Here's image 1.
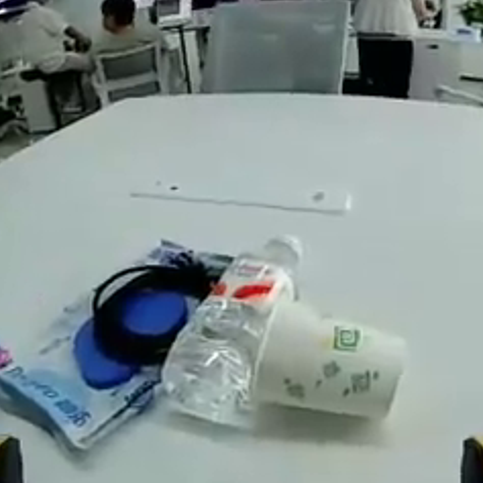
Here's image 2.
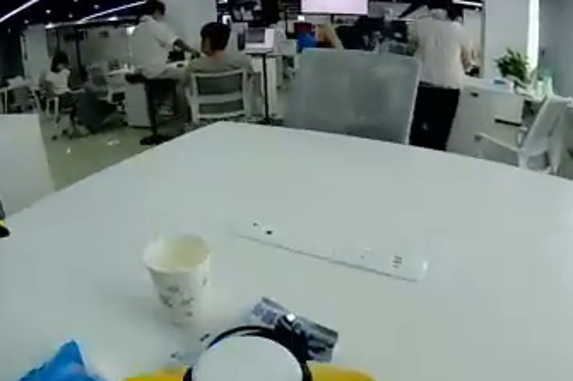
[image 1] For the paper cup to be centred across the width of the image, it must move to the left.
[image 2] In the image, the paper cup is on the left.
